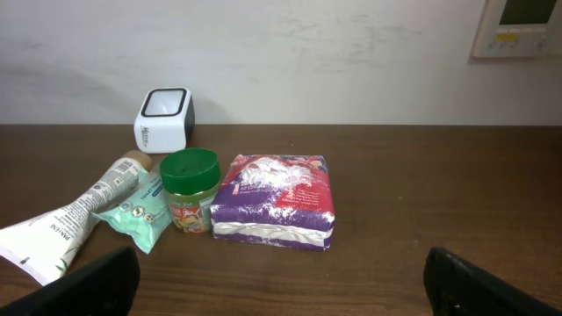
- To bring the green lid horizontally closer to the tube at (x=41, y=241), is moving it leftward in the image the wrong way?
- no
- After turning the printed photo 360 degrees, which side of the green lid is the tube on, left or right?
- left
